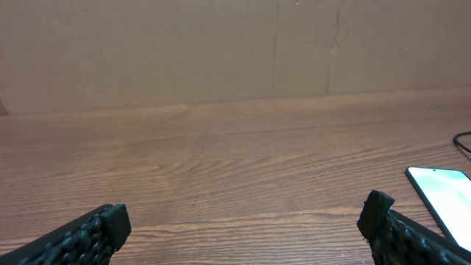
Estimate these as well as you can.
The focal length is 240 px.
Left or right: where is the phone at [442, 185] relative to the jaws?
right
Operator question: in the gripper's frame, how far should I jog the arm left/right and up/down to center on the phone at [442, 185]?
28.3 centimeters right and 13.4 centimeters down.
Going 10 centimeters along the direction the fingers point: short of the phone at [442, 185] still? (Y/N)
Y.
